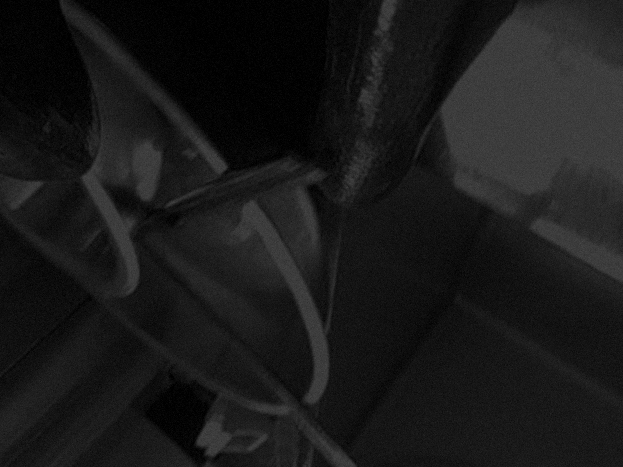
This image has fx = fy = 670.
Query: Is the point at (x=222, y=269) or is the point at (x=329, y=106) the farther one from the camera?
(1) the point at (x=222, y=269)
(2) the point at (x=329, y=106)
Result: (1)
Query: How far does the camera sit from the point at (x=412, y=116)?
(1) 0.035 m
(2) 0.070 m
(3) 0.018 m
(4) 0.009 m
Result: (2)
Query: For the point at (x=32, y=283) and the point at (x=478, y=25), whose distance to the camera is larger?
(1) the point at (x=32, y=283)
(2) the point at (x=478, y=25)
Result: (1)
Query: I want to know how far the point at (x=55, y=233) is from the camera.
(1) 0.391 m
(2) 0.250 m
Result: (2)
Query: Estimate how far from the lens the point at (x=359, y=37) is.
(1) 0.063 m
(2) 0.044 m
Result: (1)
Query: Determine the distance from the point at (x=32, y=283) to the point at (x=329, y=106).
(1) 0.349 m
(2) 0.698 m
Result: (1)
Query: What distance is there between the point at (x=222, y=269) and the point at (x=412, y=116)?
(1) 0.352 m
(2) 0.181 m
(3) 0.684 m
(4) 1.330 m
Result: (2)
